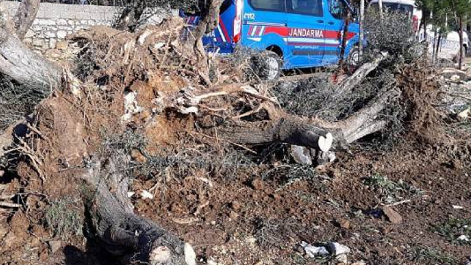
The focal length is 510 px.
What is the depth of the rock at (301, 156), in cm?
524.2
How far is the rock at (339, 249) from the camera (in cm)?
358.4
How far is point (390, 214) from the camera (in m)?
4.234
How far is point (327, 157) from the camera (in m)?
5.379
